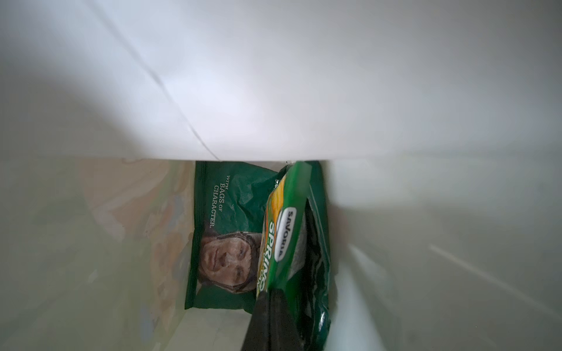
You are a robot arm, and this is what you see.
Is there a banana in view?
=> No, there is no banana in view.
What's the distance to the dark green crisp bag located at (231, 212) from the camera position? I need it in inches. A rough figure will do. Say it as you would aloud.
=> Nine inches.
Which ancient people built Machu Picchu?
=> The Inca built Machu Picchu.
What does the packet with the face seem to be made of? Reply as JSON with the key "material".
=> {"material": "plastic film"}
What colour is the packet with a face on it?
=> Dark green
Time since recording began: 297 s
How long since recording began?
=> 297 seconds
